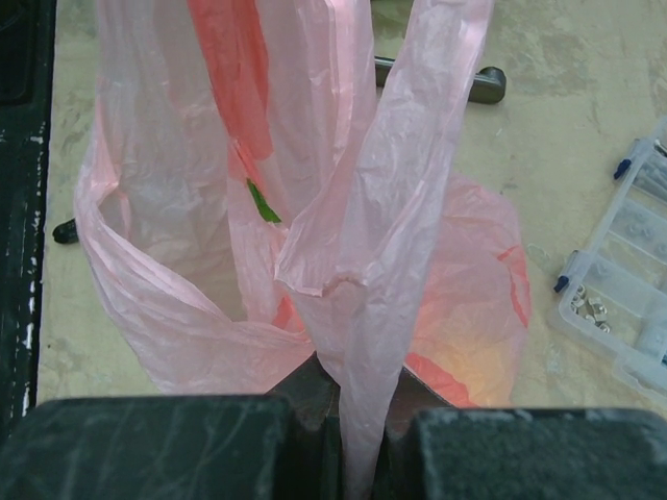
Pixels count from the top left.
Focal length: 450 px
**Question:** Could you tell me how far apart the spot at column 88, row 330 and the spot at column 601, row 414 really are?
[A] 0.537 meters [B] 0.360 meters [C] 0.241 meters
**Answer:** B

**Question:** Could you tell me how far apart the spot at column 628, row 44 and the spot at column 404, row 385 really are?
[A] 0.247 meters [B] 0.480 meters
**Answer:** B

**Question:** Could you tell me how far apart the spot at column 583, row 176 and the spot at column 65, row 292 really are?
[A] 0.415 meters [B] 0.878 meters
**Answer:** A

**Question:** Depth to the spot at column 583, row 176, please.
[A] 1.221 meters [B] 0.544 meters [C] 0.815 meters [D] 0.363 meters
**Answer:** D

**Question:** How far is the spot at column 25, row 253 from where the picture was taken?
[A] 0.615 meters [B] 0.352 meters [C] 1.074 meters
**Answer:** B

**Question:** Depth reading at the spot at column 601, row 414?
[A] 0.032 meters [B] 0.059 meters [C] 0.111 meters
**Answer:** A

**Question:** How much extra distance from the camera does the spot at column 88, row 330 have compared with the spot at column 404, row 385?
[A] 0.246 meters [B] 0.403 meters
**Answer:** A

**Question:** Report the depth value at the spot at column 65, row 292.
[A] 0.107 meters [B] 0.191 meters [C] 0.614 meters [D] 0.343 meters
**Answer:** D

